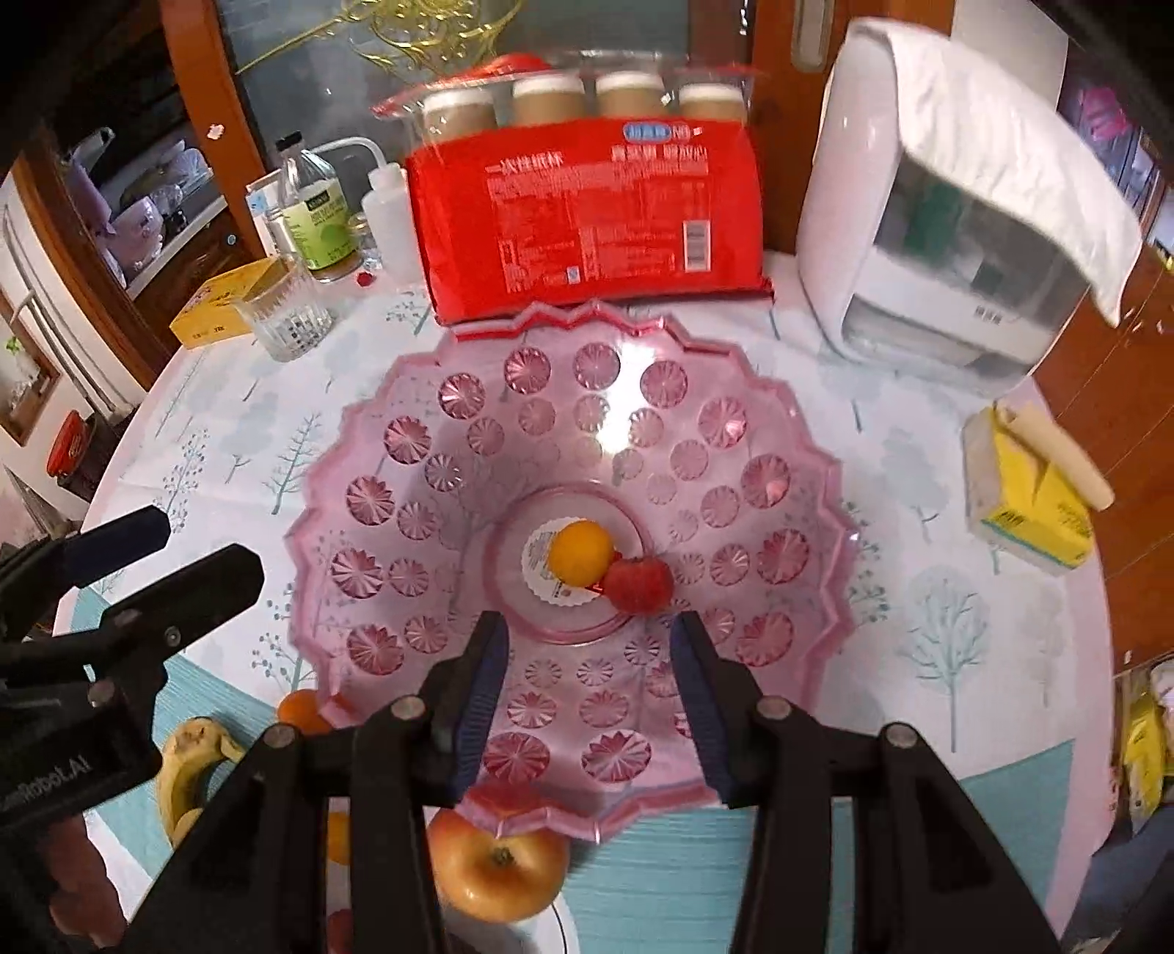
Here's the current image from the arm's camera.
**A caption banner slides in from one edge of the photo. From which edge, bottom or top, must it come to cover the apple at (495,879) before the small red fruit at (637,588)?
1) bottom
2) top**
1

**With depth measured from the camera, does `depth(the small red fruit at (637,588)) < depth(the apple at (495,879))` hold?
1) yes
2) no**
2

